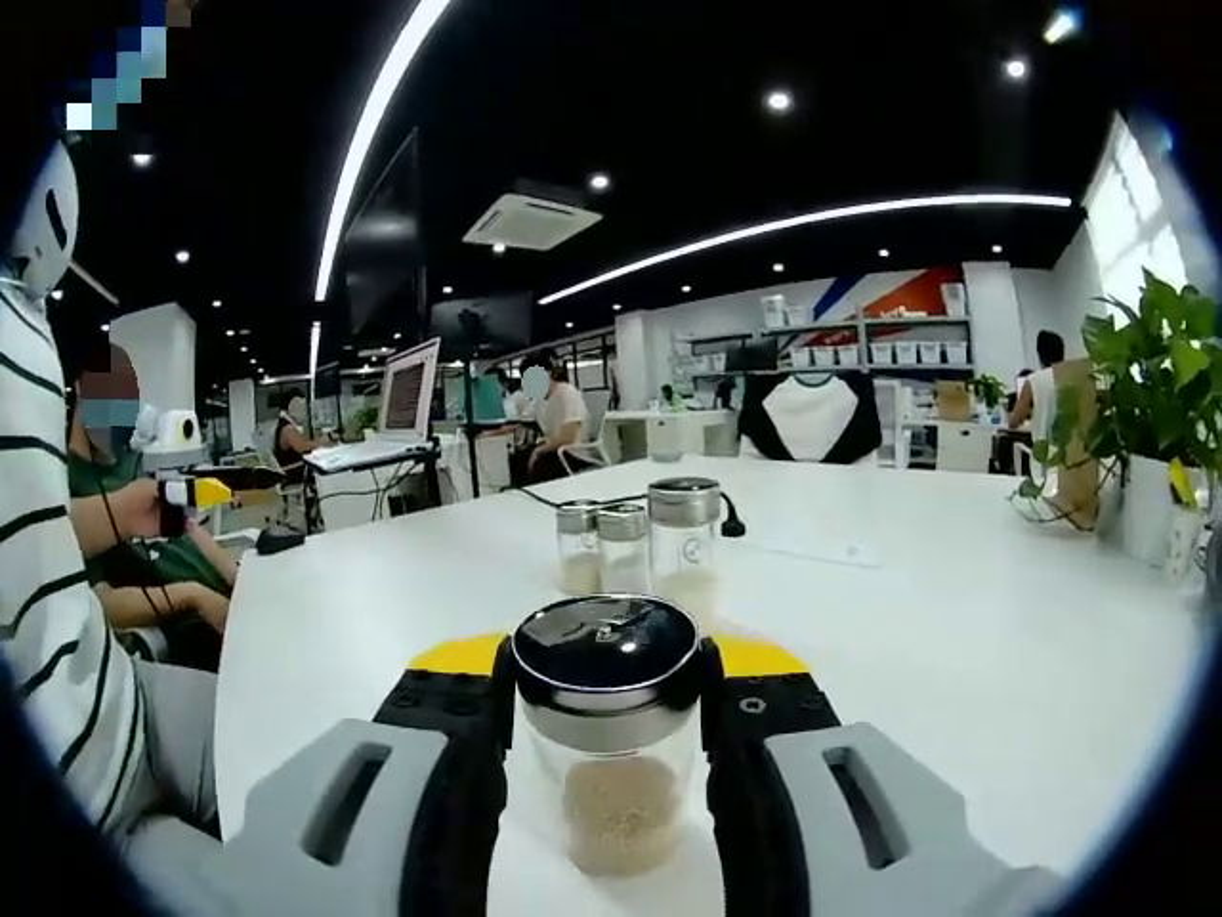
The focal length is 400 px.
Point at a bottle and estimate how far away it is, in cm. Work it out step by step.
Location: (684, 505)
Edges: (652, 555), (715, 555)
Size in the image = 715 - 652 = 63 px
Physical size ~ 4.6 cm
Depth = focal length * physical size / size in the image = 400 * 4.6 / 63 = 29.2 cm
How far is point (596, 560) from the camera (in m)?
0.360
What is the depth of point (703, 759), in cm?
16.5
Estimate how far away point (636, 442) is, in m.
4.025
